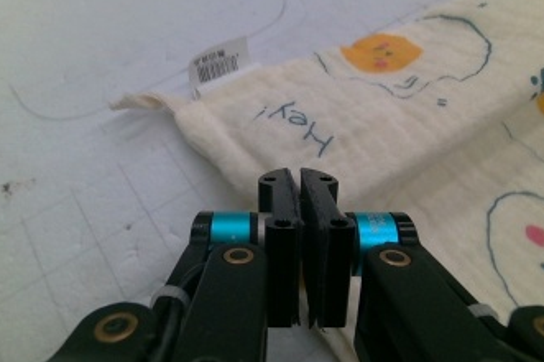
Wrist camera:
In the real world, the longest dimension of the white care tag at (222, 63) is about 3 centimetres.
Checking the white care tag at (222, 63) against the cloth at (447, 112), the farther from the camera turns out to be the white care tag.
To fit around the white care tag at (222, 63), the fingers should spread 2 centimetres.
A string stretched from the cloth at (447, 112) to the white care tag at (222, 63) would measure 10 centimetres.
